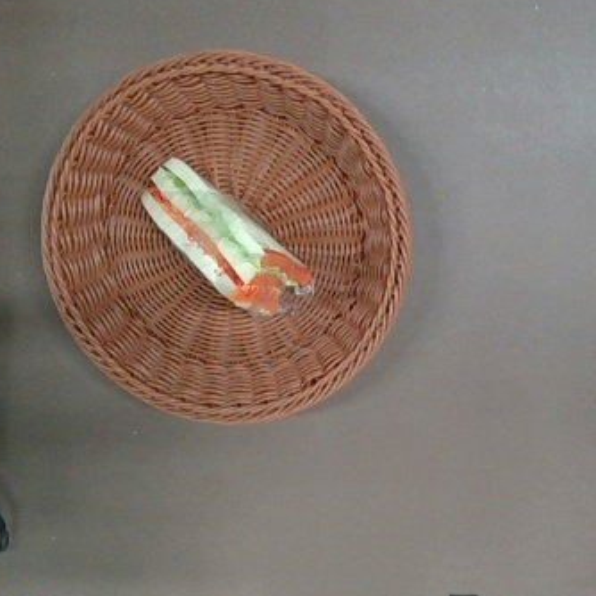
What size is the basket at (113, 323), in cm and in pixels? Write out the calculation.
Real size ≈ 29.2 cm
Edges: (225, 52), (225, 422)
Apparent size = 422 − 52 = 370 px
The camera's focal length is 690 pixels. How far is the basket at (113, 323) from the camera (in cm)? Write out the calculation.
Distance from the camera = focal length × real size ÷ apparent size = 690 × 29.2 ÷ 370 = 54.5 cm
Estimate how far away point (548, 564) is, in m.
0.674
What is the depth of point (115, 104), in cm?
52.4
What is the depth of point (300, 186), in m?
0.578
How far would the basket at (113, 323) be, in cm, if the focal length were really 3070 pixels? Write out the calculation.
Distance from the camera = focal length × real size ÷ apparent size = 3070 × 29.2 ÷ 370 = 242.3 cm
